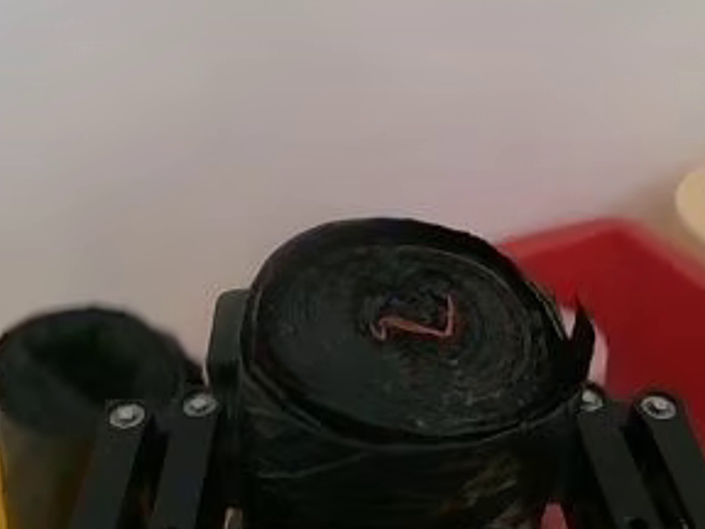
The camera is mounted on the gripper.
If you measured straight from the garbage bag seen at (x=397, y=351) to pixel (x=510, y=165) with a ruler, what would you get in millimetres? Leave out the unit.
297
What's the distance from my viewpoint to pixel (x=89, y=167) in millimetres? Leave out the unit.
314
I need to know if the garbage bag seen at (x=397, y=351) is closer than 59 mm to the camera.
No
I'd like the distance from the camera to pixel (x=6, y=429). (in millimetres) Leave out the unit.
208
What's the camera depth reading for pixel (x=510, y=165) in millimetres? Leave out the unit.
429
Not the pixel distance, the real one: how far is pixel (x=696, y=131) from pixel (x=8, y=437) in millimetres? Leave out the unit.
400
What's the front-to-back distance from pixel (x=422, y=481) to pixel (x=8, y=437), relative to the camera in millimetres? Leave out the unit.
76
Depth to pixel (x=11, y=380), please. (in millimetres) Leave out the unit.
212
